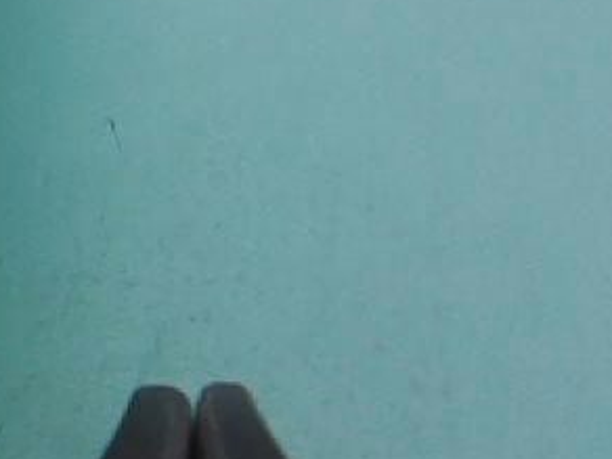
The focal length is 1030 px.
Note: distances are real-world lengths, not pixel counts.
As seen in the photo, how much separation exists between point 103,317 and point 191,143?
0.259ft

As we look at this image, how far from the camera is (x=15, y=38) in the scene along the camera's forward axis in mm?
422

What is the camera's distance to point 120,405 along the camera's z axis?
1.183 feet

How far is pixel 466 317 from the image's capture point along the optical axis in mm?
381

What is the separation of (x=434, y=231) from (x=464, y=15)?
0.099m

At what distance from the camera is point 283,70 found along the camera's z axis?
0.421 metres

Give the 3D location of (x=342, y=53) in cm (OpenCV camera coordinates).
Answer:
(1.5, -7.2, 42.5)

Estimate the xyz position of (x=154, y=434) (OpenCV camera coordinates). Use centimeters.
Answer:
(-1.5, 2.1, 10.3)

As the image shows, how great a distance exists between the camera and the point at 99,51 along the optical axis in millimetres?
422

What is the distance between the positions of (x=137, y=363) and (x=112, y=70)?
0.126 meters

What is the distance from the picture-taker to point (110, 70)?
0.418 metres

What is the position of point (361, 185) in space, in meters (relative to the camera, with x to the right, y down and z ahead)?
(0.021, -0.017, 0.401)

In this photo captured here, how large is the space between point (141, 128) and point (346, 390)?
131mm

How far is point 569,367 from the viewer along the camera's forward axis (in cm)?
37.4

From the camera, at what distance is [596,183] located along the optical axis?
0.405 m

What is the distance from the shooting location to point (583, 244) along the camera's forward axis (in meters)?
0.394

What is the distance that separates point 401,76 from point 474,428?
14.2cm

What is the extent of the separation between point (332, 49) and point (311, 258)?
94mm
